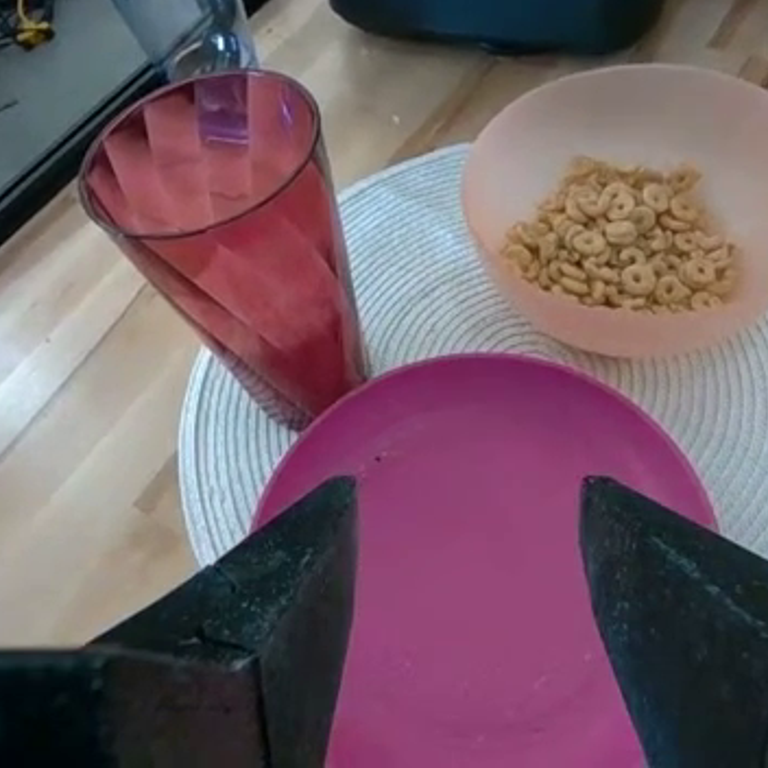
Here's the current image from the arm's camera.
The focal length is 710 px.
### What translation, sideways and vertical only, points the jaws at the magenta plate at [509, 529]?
right: 36 mm, down: 114 mm

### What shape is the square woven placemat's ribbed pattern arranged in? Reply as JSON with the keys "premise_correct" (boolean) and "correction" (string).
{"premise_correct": false, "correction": "The placemat is round, not square, and its ribs run in concentric rings."}

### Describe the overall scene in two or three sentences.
A table setting sits on a light wooden surface, with a pinkish-purple plate, a tall reddish tumbler and a pale peach bowl of ring-shaped cereal on or around a whitish placemat. Two dark gripper fingers reach in from the bottom of the view, over the plate. Part of a dark object and another clear item are visible near the top edge.

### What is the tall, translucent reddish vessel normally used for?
Holding drinks

